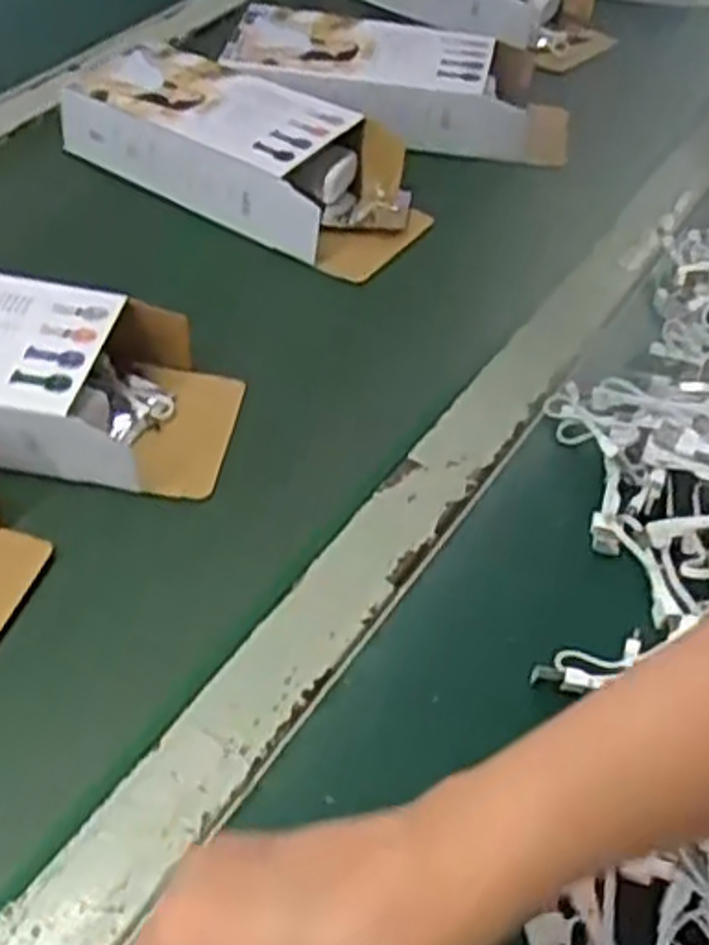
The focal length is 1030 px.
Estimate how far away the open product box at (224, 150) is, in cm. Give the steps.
Edge pixels: (78, 77), (426, 232)
Physical size ≈ 26.0 cm
Size in the image = √((426 − 78)² + (232 − 77)²) = 381 px
Distance = focal length × physical size ÷ size in the image = 1030 × 26.0 ÷ 381 = 70.3 cm
